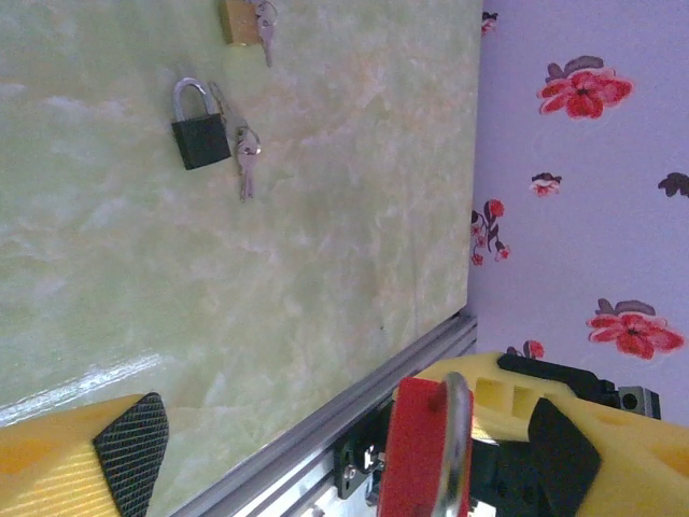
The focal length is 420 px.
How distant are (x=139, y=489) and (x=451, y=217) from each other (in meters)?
0.570

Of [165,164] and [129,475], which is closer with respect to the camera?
[129,475]

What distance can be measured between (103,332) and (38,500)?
0.641 feet

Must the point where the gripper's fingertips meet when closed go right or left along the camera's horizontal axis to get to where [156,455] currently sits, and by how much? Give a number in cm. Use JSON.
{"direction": "left", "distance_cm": 4.3}

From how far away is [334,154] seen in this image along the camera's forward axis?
376mm

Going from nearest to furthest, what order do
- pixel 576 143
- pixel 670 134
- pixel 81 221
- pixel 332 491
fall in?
pixel 81 221 < pixel 332 491 < pixel 670 134 < pixel 576 143

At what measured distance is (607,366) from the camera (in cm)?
65.2

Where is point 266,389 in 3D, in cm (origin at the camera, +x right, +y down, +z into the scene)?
(-6.3, 10.6, 34.1)

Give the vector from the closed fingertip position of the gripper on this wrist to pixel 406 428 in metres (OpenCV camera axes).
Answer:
(0.015, 0.015, 0.016)

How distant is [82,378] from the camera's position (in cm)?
22.5

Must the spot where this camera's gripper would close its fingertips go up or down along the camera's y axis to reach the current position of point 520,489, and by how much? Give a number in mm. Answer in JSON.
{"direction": "down", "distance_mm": 67}

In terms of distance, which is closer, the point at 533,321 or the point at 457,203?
the point at 457,203

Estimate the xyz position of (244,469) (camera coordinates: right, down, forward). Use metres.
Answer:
(-0.079, 0.167, 0.333)

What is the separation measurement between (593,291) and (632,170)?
0.183 m

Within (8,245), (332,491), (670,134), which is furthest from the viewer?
(670,134)

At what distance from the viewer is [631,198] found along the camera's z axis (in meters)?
0.594

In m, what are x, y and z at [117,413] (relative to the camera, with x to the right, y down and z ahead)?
(-0.042, 0.029, 0.078)

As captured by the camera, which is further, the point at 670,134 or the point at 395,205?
the point at 670,134

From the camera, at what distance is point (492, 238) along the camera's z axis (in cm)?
71.7

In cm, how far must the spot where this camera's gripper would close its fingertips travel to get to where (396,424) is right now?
2.6

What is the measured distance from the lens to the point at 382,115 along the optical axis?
0.431 meters

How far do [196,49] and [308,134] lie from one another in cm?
11.1

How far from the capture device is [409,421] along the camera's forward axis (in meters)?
0.112

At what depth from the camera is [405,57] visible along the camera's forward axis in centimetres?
45.4

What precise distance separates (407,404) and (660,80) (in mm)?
652

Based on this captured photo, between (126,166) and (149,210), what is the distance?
0.027m

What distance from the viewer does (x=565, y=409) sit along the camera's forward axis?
82mm
